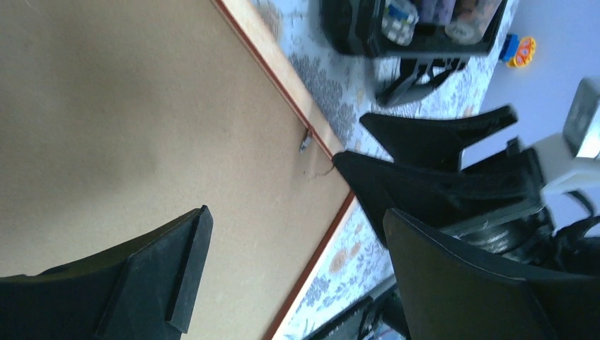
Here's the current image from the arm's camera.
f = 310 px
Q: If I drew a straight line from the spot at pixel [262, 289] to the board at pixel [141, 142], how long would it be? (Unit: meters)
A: about 0.191 m
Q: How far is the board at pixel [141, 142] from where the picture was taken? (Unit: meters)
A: about 0.156 m
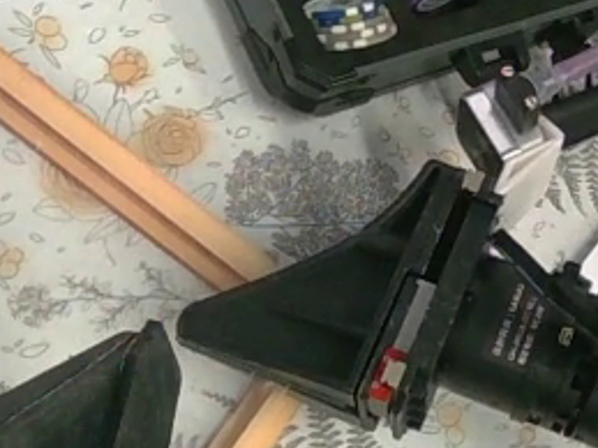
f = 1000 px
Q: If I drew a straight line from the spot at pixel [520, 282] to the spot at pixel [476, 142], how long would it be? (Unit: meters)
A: about 0.078 m
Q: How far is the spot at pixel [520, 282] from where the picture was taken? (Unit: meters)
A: about 0.369 m
